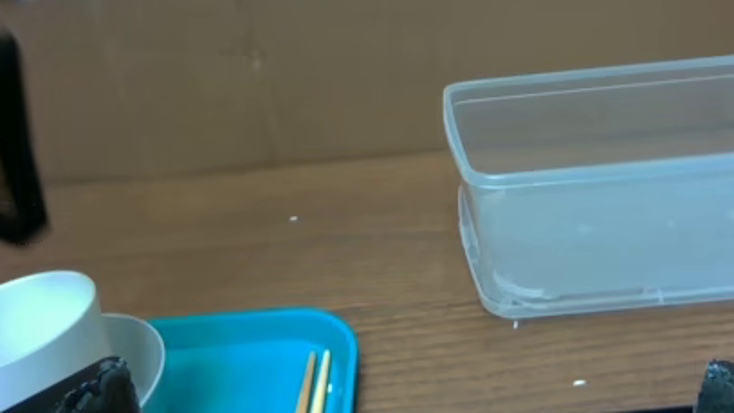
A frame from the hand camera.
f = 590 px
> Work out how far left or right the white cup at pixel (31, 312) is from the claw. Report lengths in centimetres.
About 20.2 cm to the left.
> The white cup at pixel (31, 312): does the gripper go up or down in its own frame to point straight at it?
Shift down.
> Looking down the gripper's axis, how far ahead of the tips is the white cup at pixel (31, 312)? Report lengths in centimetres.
About 17.5 cm.
